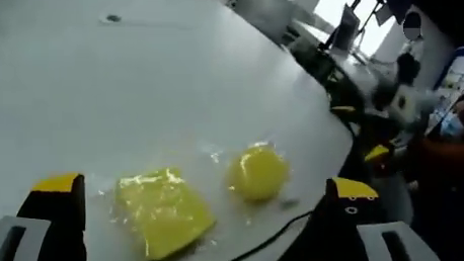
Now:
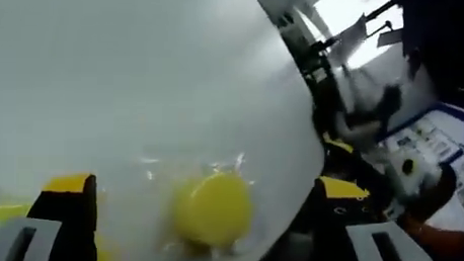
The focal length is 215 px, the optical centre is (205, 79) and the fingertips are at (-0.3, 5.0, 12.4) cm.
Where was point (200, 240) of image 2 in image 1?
[252, 196]
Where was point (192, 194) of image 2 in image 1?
[241, 164]
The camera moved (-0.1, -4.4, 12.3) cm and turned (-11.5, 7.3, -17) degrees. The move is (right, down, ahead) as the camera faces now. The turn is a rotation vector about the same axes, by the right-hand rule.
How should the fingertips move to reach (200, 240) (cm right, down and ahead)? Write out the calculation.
Match in image 1: (252, 196)
Lens distortion: too large to triangulate
Depth by eye ~ 14.4 cm
Right of the camera ~ -0.5 cm
Down from the camera ~ 13.5 cm
From the fingertips = (right, down, depth) - fingertips = (-0.5, 13.5, 14.4) - (-0.3, 5.0, 12.4) = (-0.2, 8.5, 2.0) cm
Between the fingers? no
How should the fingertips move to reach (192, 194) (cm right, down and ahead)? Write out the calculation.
Match in image 1: (241, 164)
Lens distortion: too large to triangulate
Depth by eye ~ 16.4 cm
Right of the camera ~ -1.1 cm
Down from the camera ~ 9.8 cm
From the fingertips = (right, down, depth) - fingertips = (-1.1, 9.8, 16.4) - (-0.3, 5.0, 12.4) = (-0.8, 4.8, 4.0) cm
Between the fingers? no
